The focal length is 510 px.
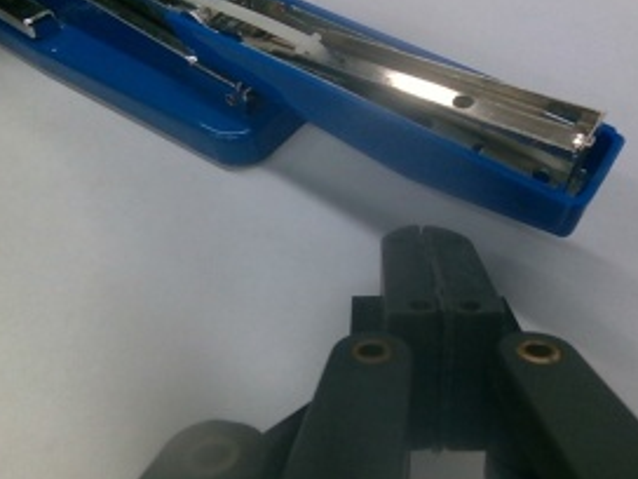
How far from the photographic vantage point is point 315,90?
0.119 metres

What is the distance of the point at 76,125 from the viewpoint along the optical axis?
0.162 meters

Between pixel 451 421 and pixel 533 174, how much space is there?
0.051 metres

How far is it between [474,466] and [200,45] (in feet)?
0.396

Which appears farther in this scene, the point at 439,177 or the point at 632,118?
the point at 632,118

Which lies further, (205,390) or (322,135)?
(322,135)

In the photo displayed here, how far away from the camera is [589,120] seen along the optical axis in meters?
0.092

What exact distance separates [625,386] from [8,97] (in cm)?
19.3

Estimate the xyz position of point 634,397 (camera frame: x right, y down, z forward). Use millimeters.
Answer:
(67, 34, 102)

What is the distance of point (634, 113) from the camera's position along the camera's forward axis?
0.147 meters

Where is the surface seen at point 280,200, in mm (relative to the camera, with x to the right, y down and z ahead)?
(-10, -10, 139)

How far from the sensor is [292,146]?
15.0cm

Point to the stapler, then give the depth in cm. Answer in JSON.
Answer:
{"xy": [350, 85], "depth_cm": 11.6}

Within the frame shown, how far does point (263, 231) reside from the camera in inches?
5.29

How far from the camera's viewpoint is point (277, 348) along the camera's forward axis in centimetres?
11.7

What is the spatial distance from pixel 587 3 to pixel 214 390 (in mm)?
185

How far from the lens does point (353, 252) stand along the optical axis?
0.128 metres

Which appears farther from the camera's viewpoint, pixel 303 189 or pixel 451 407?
pixel 303 189
